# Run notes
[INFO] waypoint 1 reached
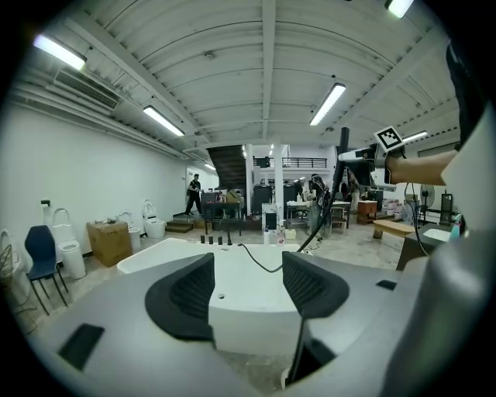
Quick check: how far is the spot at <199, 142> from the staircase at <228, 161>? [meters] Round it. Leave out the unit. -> 1.3
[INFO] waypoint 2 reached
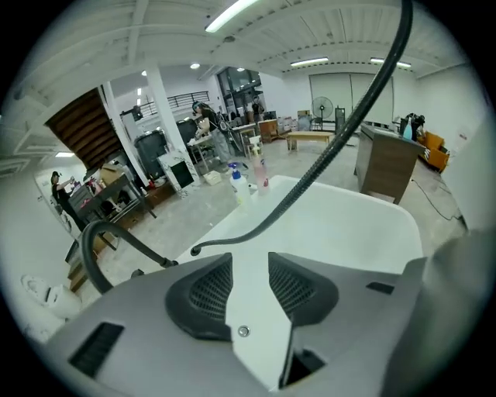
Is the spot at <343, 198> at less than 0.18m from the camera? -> nope
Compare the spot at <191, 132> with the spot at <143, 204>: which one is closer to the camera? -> spot at <143, 204>
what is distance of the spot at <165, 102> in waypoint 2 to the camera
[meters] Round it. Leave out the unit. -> 1.5
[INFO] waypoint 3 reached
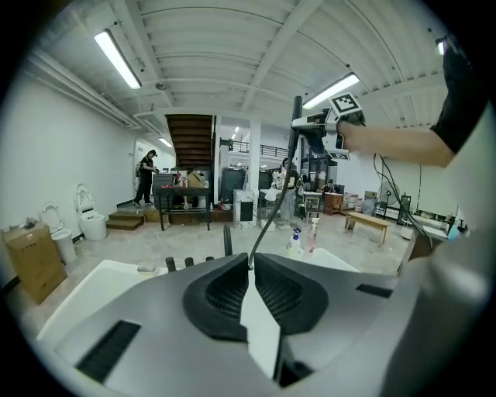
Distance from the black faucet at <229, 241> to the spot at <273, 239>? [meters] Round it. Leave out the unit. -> 1.9
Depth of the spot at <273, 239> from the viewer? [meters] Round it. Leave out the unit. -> 2.0
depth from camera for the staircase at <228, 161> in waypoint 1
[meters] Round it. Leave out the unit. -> 4.3
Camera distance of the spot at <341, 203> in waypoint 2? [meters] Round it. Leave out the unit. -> 0.4
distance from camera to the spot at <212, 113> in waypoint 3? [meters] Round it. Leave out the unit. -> 2.4
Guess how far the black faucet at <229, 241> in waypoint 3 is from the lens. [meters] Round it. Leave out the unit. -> 0.4
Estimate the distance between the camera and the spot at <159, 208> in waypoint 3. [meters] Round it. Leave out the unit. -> 1.9
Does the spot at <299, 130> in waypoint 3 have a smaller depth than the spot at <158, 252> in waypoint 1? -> yep
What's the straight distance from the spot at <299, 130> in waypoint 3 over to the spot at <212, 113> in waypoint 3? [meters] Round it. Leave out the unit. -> 2.9
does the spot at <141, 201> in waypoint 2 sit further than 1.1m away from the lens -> yep
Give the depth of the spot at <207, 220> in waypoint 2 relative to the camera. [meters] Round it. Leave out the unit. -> 1.4
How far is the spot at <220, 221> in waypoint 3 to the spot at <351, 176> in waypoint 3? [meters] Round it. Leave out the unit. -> 6.2
